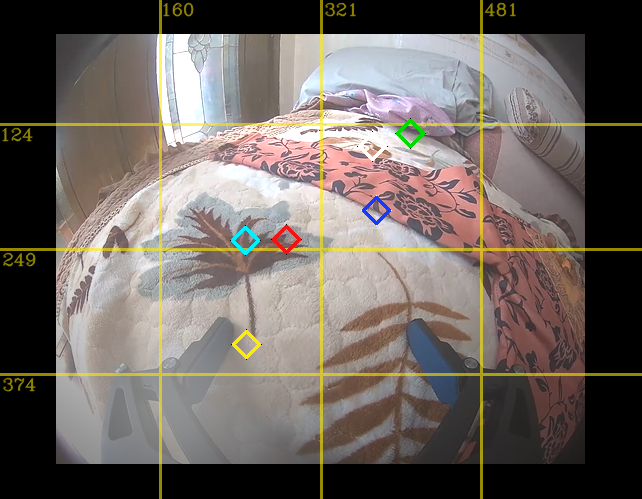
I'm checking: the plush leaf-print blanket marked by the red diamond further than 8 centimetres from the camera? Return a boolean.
True

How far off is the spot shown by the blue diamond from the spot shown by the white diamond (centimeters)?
20.6

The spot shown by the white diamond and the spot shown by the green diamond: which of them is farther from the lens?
spot shown by the green diamond

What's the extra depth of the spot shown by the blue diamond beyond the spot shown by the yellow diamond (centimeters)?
8.9

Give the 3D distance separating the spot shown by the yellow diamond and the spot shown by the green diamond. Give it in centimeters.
51.9

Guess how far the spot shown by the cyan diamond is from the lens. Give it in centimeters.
13.9

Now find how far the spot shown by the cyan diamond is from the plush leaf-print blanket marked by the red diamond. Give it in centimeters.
3.0

